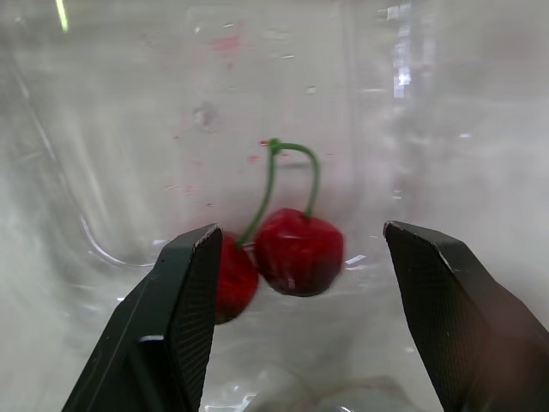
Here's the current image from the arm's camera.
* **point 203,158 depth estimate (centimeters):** 11
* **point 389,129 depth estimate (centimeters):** 12
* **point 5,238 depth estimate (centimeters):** 11
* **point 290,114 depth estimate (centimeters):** 11
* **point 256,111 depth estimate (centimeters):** 11
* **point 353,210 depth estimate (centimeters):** 12
